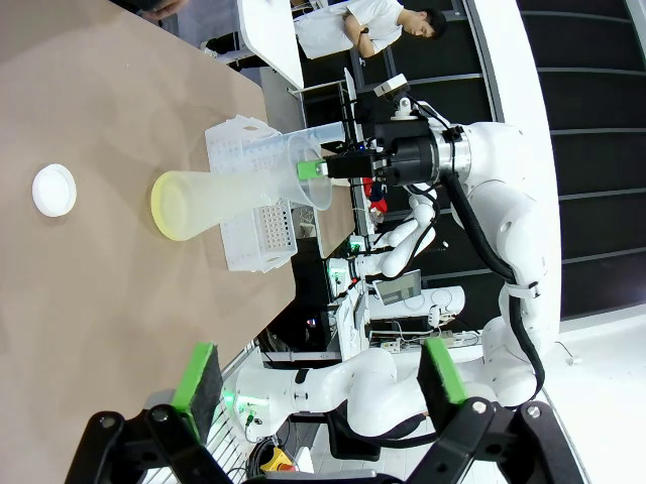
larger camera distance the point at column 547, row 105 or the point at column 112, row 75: The point at column 547, row 105
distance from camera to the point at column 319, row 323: 9 ft
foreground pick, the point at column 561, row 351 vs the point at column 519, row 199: The point at column 519, row 199
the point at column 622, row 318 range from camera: 13 ft
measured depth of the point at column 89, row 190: 1 ft
